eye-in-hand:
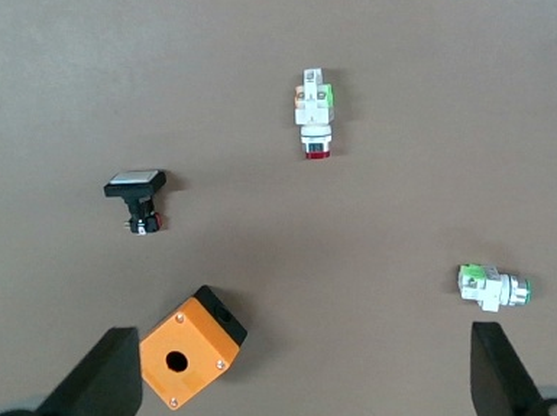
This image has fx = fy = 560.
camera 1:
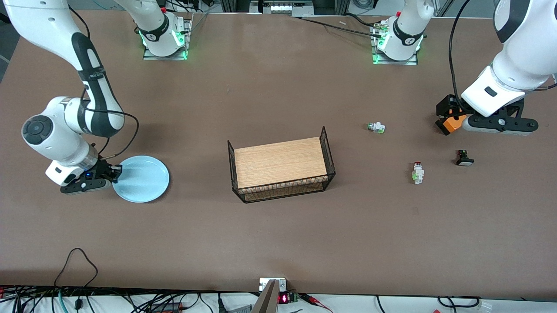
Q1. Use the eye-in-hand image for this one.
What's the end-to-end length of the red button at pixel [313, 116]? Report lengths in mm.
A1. 82 mm

